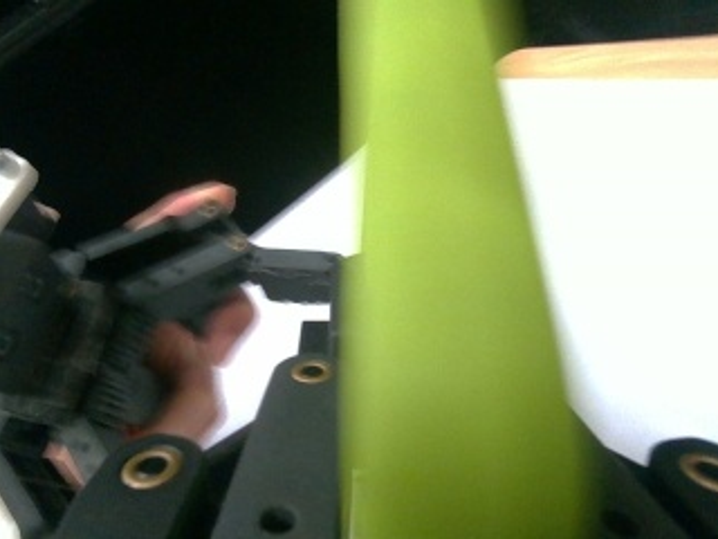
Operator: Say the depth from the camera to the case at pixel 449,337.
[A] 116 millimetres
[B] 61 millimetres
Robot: B
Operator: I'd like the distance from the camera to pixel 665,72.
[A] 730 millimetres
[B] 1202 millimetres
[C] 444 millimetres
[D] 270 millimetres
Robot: C
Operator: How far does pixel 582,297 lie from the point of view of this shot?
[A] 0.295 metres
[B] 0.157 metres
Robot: A
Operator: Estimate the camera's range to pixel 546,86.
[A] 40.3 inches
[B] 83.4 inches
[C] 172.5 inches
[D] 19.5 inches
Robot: D
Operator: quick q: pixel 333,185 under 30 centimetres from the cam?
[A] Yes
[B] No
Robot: B
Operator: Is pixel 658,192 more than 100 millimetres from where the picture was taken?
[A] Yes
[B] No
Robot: A
